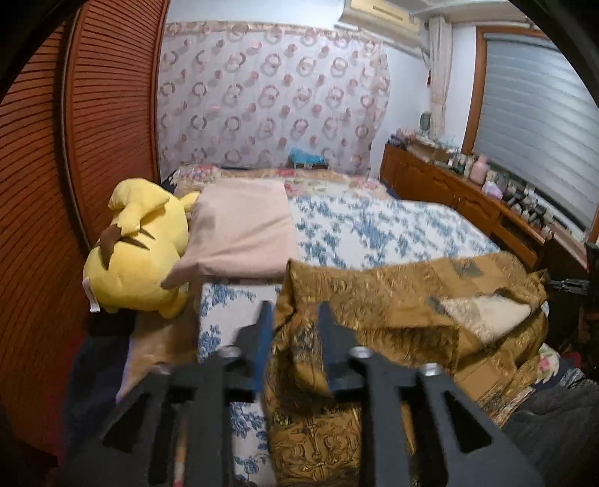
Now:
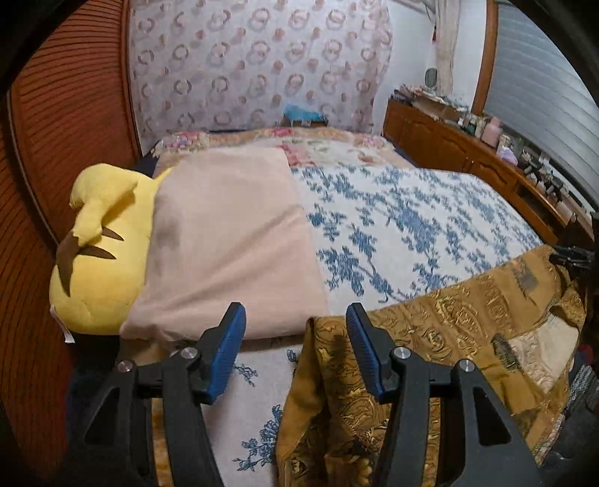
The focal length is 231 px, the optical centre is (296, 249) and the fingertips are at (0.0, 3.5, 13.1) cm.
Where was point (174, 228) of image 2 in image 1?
[211, 220]
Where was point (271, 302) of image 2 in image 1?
[268, 259]
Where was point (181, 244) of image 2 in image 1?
[215, 227]
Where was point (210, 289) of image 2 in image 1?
[233, 249]
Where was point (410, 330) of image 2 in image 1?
[352, 279]
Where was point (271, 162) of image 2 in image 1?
[274, 190]
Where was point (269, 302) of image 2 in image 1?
[267, 259]
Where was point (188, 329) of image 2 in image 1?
[219, 266]
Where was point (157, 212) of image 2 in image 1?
[199, 210]
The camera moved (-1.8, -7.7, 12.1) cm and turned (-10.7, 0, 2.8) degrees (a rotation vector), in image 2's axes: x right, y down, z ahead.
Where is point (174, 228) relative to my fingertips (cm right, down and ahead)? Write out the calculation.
In image 1: (211, 220)
Lens distortion: large, but it mostly cancels out here
Corrected for the turn = (211, 220) rotated by (10.7, 0, -2.8) degrees = (205, 179)
Parallax in y = 179 - 228 = -49 px
Pixels from centre = 179 - 249 = -70 px
Depth = (focal length · move down - pixels from centre · move ahead) / parallax = (231 · (-7.7) - (-70) · 12.1) / (-49) = (-1778.7 - (-847)) / (-49) = -931.7 / (-49) = 19.0 cm
Right of the camera ≈ -11.2 cm
Down from the camera ≈ -1.9 cm
Offset = (right, down, depth) - fingertips = (-11.2, -1.9, 19.0) - (0.0, 3.5, 13.1) = (-11.2, -5.4, 5.9) cm
Between the fingers? no
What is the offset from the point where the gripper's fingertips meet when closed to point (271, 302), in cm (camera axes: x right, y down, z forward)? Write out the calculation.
In image 1: (268, 259)
Lens distortion: small
Corrected for the turn = (268, 259) rotated by (10.7, 0, -2.8) degrees = (267, 217)
Parallax in y = 217 - 302 = -85 px
Pixels from centre = 217 - 249 = -32 px
Depth = (focal length · move down - pixels from centre · move ahead) / parallax = (231 · (-7.7) - (-32) · 12.1) / (-85) = (-1778.7 - (-387.2)) / (-85) = -1391.5 / (-85) = 16.4 cm
Right of the camera = (x - centre x) · depth / focal length = (271 - 296) · 16.4 / 231 = -1.8 cm
Down from the camera = (y - centre y) · depth / focal length = (302 - 249) · 16.4 / 231 = 3.8 cm
Offset = (right, down, depth) - fingertips = (-1.8, 3.8, 16.4) - (0.0, 3.5, 13.1) = (-1.8, 0.3, 3.3) cm
Between the fingers? no
